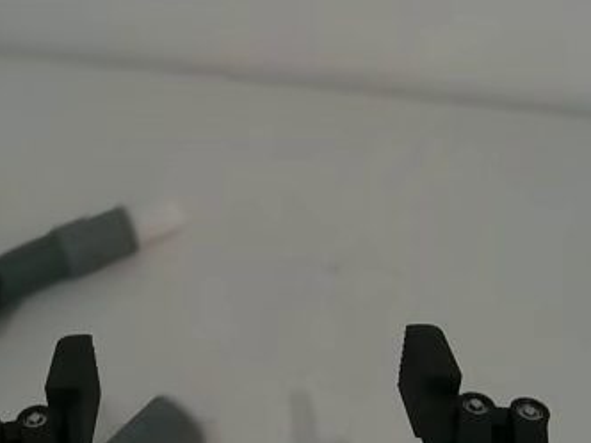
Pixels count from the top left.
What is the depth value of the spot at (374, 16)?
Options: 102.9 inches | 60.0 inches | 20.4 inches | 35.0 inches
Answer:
20.4 inches
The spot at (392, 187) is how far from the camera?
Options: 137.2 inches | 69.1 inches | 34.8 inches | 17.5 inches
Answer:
17.5 inches
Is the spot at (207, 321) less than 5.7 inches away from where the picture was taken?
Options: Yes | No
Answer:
No
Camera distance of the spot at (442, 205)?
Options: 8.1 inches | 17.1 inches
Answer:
17.1 inches
